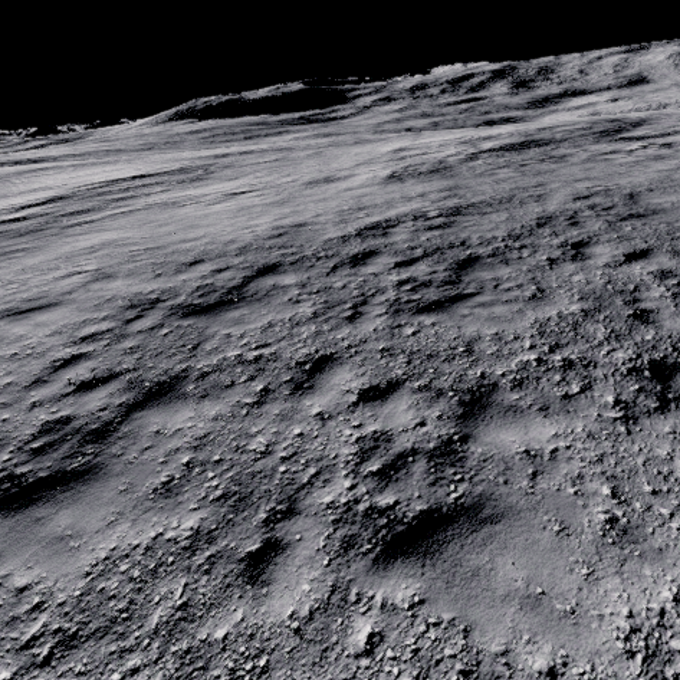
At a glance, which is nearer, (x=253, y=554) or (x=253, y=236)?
(x=253, y=554)

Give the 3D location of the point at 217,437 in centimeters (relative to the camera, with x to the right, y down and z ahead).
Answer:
(-139, 108, 536)

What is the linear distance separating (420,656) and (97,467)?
383 cm

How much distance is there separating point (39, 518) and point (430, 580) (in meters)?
3.80

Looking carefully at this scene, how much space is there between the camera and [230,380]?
6.31 m

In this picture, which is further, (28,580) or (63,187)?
(63,187)

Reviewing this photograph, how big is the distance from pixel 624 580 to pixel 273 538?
8.95 feet

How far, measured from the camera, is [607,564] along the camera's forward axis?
360cm

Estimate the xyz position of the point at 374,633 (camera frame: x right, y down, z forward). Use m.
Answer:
(0.24, 2.04, 3.42)

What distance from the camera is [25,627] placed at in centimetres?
380

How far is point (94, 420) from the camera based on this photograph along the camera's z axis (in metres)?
5.96

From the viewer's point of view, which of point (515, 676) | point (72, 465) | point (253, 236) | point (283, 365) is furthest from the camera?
point (253, 236)

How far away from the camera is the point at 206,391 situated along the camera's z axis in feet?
20.2

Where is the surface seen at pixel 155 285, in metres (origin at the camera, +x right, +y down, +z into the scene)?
(-3.94, -1.21, 9.80)

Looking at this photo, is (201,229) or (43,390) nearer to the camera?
(43,390)

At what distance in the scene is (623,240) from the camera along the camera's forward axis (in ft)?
28.5

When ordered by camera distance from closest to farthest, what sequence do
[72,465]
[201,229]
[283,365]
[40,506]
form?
[40,506] → [72,465] → [283,365] → [201,229]

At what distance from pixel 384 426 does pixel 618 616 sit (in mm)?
2528

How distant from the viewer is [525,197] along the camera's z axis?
40.0 feet

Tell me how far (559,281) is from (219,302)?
6020 millimetres

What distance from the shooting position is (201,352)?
7.04m

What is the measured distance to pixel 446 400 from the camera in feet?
17.7

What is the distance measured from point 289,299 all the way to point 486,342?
361cm
